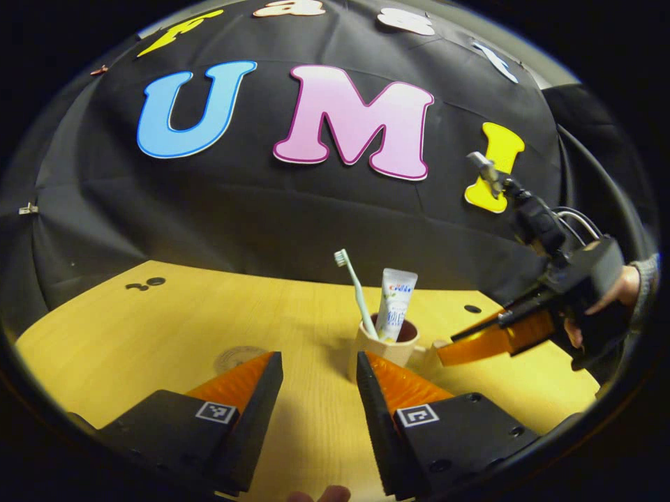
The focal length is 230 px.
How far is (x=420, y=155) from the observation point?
45.7cm

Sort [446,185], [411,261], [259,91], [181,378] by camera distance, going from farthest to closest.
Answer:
[411,261] → [446,185] → [259,91] → [181,378]

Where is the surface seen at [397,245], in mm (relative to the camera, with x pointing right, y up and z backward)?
(159, 16, -553)

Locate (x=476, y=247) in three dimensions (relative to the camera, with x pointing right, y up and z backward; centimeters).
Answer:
(42.2, 1.3, -57.0)

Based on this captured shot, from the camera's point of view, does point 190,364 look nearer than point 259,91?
Yes

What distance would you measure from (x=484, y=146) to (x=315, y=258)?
599 millimetres

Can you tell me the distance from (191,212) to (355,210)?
414 millimetres

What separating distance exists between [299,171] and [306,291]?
0.32m

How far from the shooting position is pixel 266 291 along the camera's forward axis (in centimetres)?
51.4

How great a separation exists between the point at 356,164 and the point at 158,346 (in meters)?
0.55

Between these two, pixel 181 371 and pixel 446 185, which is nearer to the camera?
pixel 181 371

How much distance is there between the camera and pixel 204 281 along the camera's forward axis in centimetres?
49.9

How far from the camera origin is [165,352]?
0.23 meters

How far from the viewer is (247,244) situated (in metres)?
0.54

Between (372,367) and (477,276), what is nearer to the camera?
(372,367)

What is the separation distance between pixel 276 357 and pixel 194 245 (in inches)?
21.28

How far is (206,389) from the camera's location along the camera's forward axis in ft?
0.26

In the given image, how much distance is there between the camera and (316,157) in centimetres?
43.9

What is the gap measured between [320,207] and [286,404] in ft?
1.44

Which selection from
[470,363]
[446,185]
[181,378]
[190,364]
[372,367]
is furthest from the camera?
[446,185]

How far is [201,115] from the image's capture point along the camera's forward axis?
35.0 centimetres

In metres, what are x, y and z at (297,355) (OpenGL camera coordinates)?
(-0.056, -0.182, -0.305)

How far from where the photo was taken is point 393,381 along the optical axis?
102 millimetres
